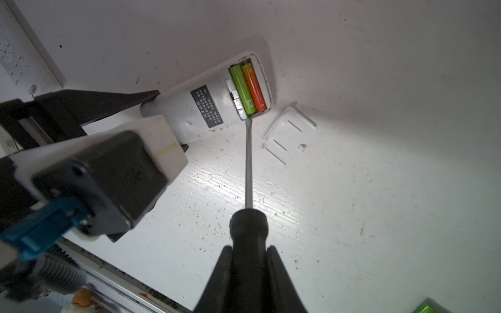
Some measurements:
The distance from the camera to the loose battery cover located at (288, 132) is 6.9 in.
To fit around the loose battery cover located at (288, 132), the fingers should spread 1.6 in.
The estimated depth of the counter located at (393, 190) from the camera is 6.6 in.
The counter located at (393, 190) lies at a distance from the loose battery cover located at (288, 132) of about 4.4 in.
